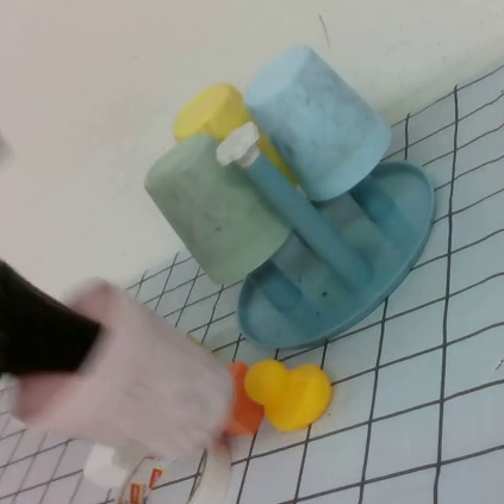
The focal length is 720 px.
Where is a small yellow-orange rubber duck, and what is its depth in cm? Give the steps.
Location: (296, 396)
Opposite edges: (247, 392), (329, 401)
Size in the image = sqrt((329 - 247)**2 + (401 - 392)**2) = 82 px
Physical size ~ 4.5 cm
Depth = focal length * physical size / size in the image = 720 * 4.5 / 82 = 39.5 cm
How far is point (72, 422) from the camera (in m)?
0.297
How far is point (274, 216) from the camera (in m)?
0.431
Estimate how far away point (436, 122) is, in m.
0.524
